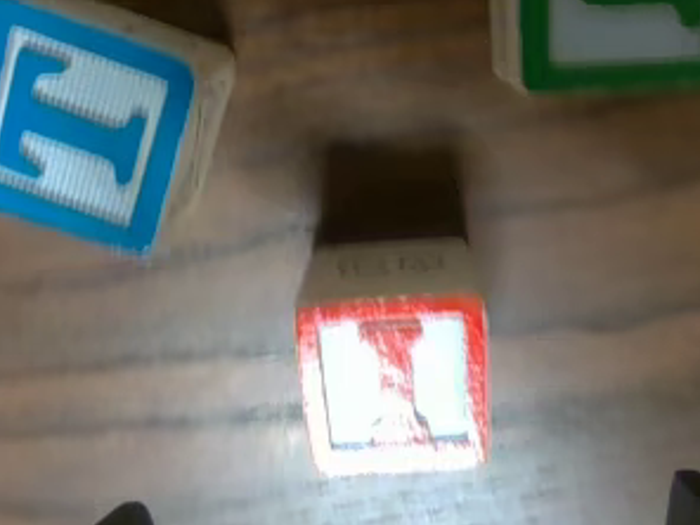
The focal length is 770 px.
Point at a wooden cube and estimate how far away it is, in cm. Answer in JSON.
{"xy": [389, 301], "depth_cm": 11.7}
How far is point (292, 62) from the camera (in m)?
0.135
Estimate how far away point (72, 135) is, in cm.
10.9
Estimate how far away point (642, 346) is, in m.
0.152
